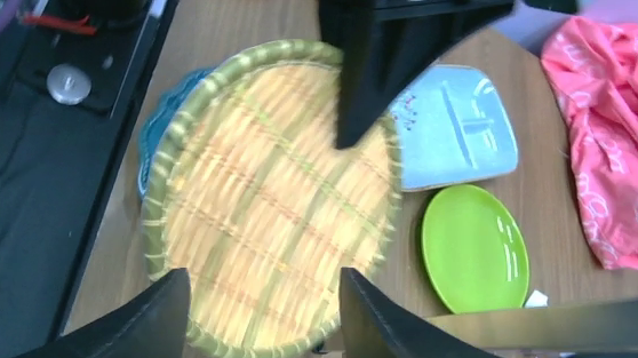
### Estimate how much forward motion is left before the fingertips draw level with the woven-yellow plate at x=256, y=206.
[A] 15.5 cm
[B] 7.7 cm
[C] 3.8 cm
B

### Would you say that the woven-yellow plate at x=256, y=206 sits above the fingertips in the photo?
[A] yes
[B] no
A

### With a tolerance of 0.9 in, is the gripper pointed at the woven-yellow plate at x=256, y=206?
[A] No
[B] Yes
A

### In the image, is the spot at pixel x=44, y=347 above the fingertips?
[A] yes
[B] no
B

